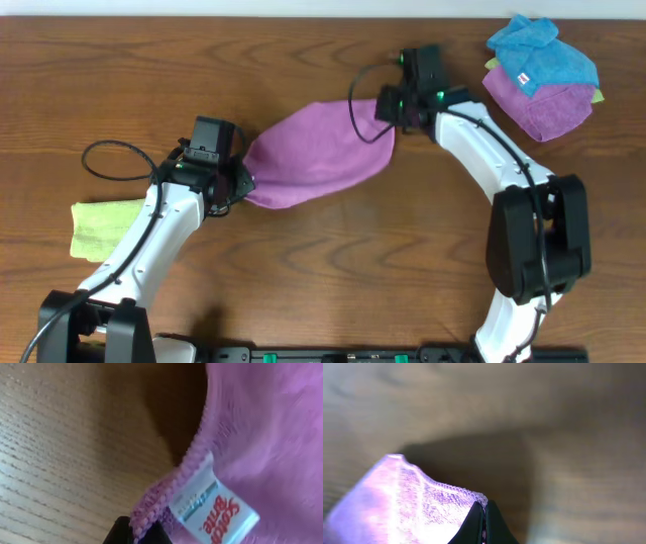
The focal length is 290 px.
From the viewpoint of this photo, the spot at (155, 420) is 0.17 metres away.
Seen from the camera, the spot at (11, 421) lies at a depth of 0.14 metres.
Looking through the camera, the spot at (66, 371) is about 0.14 metres away.
